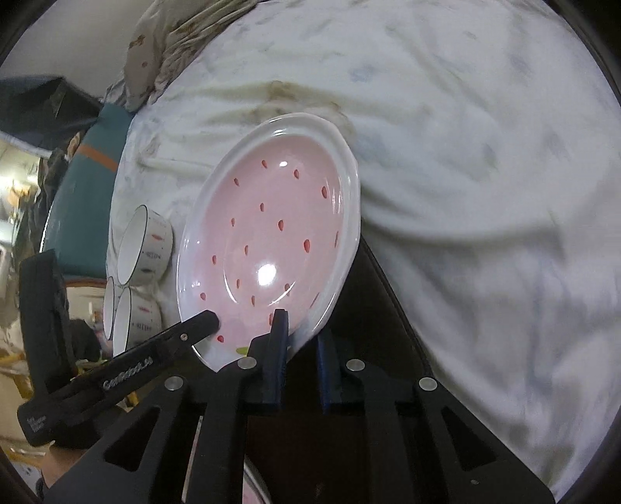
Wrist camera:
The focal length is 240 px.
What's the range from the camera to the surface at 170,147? About 332 millimetres.
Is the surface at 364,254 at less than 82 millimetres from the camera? no
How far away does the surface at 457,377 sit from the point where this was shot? The depth is 96 millimetres.
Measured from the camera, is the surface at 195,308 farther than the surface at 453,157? yes
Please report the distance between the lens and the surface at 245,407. The surface at 245,407 sits about 64 millimetres away.
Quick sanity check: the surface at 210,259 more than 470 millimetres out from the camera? no
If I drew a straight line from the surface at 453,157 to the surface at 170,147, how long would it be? 403 millimetres
